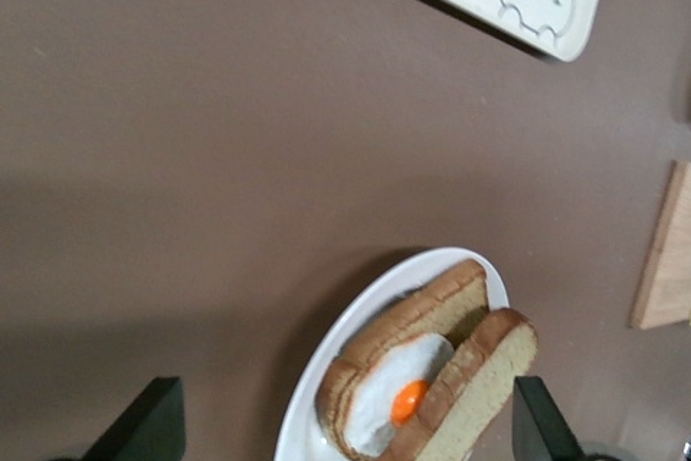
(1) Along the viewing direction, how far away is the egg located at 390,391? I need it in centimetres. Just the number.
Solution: 35.1
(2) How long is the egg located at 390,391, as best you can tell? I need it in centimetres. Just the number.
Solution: 8.5
